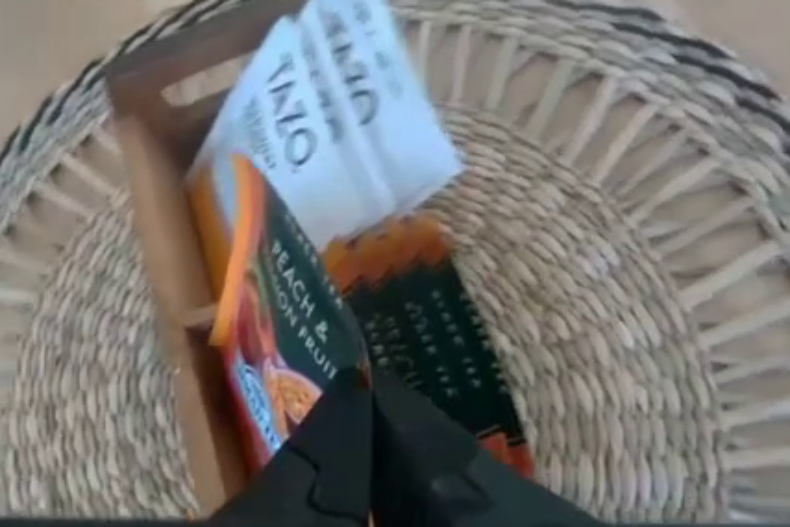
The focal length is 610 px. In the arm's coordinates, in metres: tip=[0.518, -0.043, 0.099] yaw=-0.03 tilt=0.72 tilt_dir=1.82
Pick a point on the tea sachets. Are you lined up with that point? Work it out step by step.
Tea sachets: pixel (295, 318)
Where the gripper would land if it went straight down: (417, 459)
Gap right in the picture ≈ -0.018 m
Gap up in the picture ≈ 0.022 m
Picture right, in the arm's axes = (cos(yaw), sin(yaw)) = (cos(-0.03), sin(-0.03)) = (1.000, -0.030)
Picture up, in the arm's axes = (-sin(yaw), cos(yaw)) = (0.030, 1.000)
Move = gap right × picture right + gap up × picture up = -0.018 × (1.000, -0.030) + 0.022 × (0.030, 1.000) = (-0.017, 0.023) m
Goal = tip + move = (0.518, -0.043) + (-0.017, 0.023) = (0.501, -0.020) m
Distance to move = √((-0.017)² + 0.023²) = 0.029 m
Lined up (within 0.02 m)? 0.029 ≥ 0.02, so no
